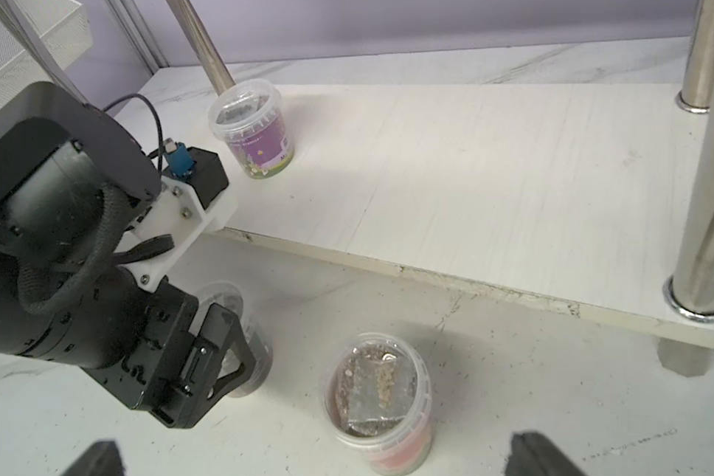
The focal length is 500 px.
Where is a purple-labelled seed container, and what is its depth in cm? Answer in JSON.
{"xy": [251, 126], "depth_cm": 42.8}
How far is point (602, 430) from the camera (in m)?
0.298
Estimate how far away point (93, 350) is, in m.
0.270
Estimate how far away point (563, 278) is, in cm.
30.2
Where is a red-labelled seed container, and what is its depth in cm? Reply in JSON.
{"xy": [380, 401], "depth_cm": 29.4}
